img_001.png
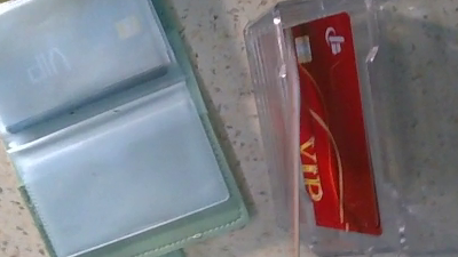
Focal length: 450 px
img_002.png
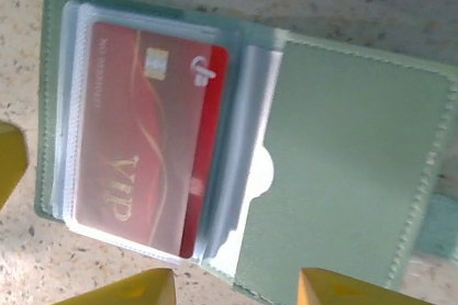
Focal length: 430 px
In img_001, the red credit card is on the right.
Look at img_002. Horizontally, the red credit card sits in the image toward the left.
